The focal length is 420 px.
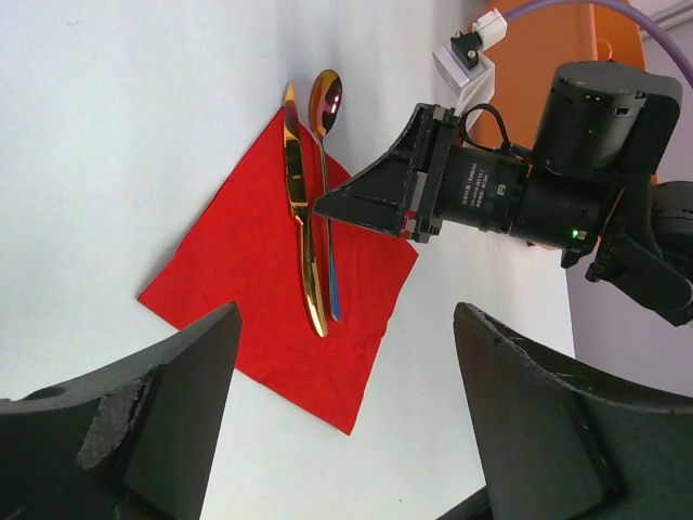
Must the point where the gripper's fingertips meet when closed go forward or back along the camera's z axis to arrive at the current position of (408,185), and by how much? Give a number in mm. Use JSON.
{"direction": "forward", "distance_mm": 158}

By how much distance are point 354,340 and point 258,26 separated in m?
0.279

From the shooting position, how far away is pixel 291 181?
0.347 m

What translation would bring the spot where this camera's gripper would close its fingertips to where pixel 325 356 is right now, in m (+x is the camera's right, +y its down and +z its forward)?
(-0.019, 0.060, 0.204)

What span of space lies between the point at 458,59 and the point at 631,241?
17.2cm

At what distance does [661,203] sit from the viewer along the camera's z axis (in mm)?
269

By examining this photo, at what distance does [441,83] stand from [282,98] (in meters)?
0.270

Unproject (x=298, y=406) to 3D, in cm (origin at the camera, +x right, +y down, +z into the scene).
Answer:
(-4.1, 11.3, 33.2)

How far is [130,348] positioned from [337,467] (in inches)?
7.78

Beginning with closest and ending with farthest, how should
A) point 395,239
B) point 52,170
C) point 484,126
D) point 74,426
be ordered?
1. point 74,426
2. point 52,170
3. point 395,239
4. point 484,126

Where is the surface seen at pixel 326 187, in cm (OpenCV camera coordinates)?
(-2.1, -6.7, 37.4)

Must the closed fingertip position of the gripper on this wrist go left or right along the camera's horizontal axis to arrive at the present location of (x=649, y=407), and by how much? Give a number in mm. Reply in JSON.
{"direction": "right", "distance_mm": 44}

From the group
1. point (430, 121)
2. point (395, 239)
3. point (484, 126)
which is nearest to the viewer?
point (430, 121)

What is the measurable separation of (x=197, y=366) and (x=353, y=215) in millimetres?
246

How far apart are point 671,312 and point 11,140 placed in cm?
39.8

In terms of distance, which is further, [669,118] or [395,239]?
[395,239]

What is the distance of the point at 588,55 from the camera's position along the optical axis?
0.455 m

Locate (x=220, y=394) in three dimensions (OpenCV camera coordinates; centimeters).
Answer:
(-3.9, 4.0, 12.7)

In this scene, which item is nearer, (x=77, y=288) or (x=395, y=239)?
(x=77, y=288)

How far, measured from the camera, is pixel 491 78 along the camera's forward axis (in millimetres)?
311

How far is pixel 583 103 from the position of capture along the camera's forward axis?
23.6 centimetres

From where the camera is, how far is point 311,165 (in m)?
0.368

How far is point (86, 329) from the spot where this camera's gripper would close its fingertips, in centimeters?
17.3

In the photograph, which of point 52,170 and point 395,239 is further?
point 395,239

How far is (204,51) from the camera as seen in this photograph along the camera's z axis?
1.018 ft

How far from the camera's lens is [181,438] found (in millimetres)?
99

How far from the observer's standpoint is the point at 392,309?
0.419 metres
